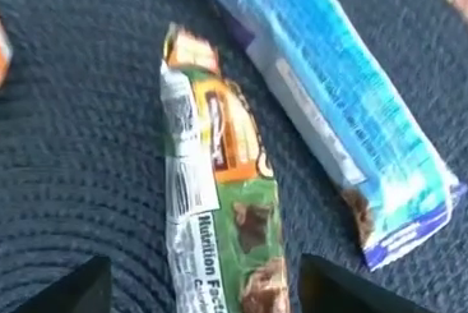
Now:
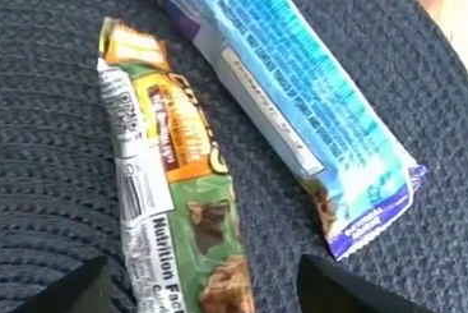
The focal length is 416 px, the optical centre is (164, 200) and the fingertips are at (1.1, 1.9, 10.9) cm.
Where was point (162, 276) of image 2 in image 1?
[205, 271]
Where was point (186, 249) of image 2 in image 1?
[229, 248]
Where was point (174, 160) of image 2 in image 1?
[223, 162]
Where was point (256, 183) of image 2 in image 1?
[297, 190]
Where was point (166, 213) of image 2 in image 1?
[211, 212]
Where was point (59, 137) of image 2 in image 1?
[112, 133]
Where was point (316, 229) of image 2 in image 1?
[353, 238]
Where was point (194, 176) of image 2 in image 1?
[241, 179]
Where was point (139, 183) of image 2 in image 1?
[189, 181]
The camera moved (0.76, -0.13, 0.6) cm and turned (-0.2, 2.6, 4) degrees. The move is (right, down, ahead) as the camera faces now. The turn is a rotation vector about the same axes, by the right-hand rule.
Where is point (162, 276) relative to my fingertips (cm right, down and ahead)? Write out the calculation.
Same point in image 1: (205, 271)
Lens distortion: small
Corrected for the turn = (205, 271) rotated by (0.2, -2.6, -4) degrees = (191, 267)
Parallax in x = 191 - 162 = 29 px
Pixels from centre = 191 - 164 = 27 px
Depth = (focal length · move right - pixels from centre · move ahead) / parallax = (416 · 0.76 - 27 · 0.6) / 29 = (316.16 - 16.2) / 29 = 299.96 / 29 = 10.3 cm
Right of the camera = (x - centre x) · depth / focal length = (162 - 164) · 10.3 / 416 = 0.0 cm
Down from the camera = (y - centre y) · depth / focal length = (276 - 200) · 10.3 / 416 = 1.9 cm
Offset = (right, down, depth) - fingertips = (0.0, 1.9, 10.3) - (1.1, 1.9, 10.9) = (-1.1, 0.0, -0.6) cm
Would closing now pinch that exact spot? yes
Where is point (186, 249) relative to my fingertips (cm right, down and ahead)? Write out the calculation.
Same point in image 1: (229, 248)
Lens distortion: small
Corrected for the turn = (229, 248) rotated by (0.2, -2.6, -4) degrees = (213, 242)
Parallax in x = 213 - 186 = 27 px
Pixels from centre = 213 - 164 = 49 px
Depth = (focal length · move right - pixels from centre · move ahead) / parallax = (416 · 0.76 - 49 · 0.6) / 27 = (316.16 - 29.4) / 27 = 286.76 / 27 = 10.6 cm
Right of the camera = (x - centre x) · depth / focal length = (186 - 164) · 10.6 / 416 = 0.6 cm
Down from the camera = (y - centre y) · depth / focal length = (249 - 200) · 10.6 / 416 = 1.2 cm
Offset = (right, down, depth) - fingertips = (0.6, 1.2, 10.6) - (1.1, 1.9, 10.9) = (-0.5, -0.7, -0.3) cm
Would closing now pinch that exact spot? yes
